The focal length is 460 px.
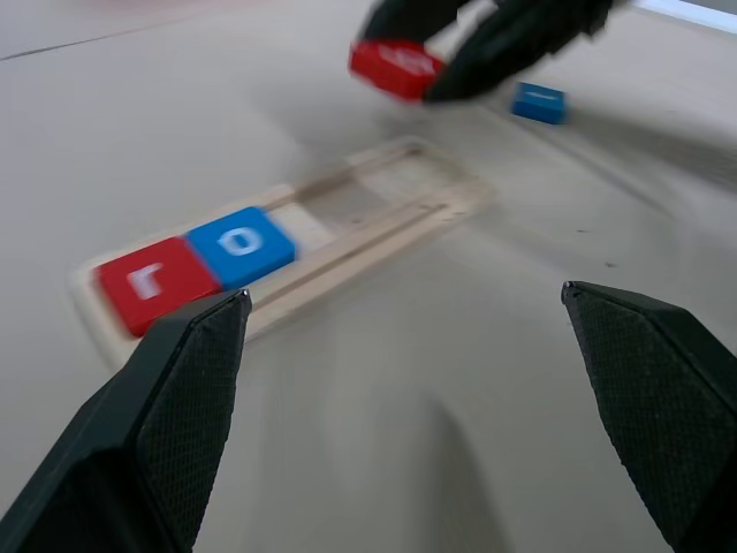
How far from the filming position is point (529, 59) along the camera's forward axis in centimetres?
16.9

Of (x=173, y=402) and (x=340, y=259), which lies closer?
(x=173, y=402)

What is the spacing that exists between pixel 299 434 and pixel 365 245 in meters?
0.080

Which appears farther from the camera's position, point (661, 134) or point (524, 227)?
point (661, 134)

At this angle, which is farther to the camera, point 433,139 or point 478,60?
point 433,139

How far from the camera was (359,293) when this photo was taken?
0.169m

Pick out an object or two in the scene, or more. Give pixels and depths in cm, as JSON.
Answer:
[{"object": "blue block", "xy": [539, 101], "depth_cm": 28.0}]

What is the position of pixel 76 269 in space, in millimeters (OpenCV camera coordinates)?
(-106, -2, 162)

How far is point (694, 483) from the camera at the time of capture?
6.3 centimetres

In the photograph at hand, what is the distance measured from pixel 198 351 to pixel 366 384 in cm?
7.6

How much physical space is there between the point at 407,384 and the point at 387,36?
0.141 metres

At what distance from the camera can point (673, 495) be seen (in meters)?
0.067

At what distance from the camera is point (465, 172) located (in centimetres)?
22.7

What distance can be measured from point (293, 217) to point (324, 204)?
0.053 feet

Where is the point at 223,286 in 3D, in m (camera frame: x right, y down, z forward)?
(-0.050, 0.004, 0.154)

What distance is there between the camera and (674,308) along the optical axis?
0.076 meters

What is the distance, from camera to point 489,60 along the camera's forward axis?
160mm

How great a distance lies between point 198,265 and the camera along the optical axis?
0.158 metres
